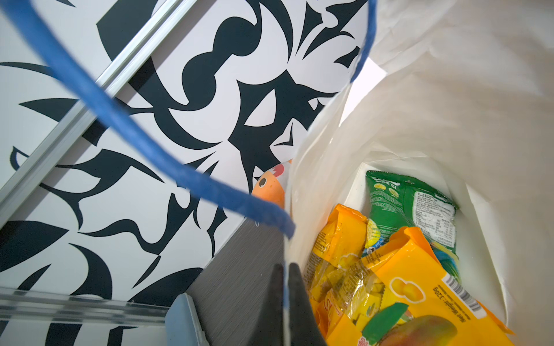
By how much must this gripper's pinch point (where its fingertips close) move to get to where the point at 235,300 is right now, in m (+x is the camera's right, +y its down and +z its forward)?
(-0.107, 0.234, 0.342)

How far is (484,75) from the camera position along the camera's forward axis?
0.117 meters

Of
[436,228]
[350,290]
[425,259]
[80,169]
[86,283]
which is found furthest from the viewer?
[86,283]

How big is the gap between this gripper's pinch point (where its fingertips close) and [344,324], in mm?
142

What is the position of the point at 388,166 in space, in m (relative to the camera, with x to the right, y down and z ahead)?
(0.146, 0.000, 0.266)

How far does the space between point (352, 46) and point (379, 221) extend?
54.9cm

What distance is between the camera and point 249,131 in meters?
0.515

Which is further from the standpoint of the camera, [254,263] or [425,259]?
[254,263]

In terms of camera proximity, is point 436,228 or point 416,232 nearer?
point 416,232

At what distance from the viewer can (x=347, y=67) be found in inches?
23.76

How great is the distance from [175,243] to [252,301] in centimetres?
25.8

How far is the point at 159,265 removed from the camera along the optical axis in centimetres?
51.6

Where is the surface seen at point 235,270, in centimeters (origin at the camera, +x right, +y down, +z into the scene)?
(-11.8, 24.3, 48.2)

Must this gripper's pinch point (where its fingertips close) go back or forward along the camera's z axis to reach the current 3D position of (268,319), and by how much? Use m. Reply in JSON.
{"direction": "back", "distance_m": 0.032}

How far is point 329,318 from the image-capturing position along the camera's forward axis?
194 millimetres

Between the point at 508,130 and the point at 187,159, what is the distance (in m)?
0.503

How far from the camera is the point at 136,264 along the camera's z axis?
1.597 ft

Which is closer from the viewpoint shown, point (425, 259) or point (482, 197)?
point (425, 259)

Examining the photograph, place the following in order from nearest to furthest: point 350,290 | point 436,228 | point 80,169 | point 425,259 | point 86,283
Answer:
point 425,259, point 350,290, point 436,228, point 80,169, point 86,283

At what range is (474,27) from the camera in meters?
0.096

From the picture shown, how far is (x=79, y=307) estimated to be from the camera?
44.0cm

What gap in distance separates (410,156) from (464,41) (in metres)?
0.158

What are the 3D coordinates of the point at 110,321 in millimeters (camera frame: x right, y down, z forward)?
(-420, 353, 472)

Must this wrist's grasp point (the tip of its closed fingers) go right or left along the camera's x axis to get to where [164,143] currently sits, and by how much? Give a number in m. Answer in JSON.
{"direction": "left", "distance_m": 0.259}

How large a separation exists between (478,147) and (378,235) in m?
0.116

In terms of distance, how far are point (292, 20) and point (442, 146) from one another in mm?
450

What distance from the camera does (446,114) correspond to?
0.156 metres
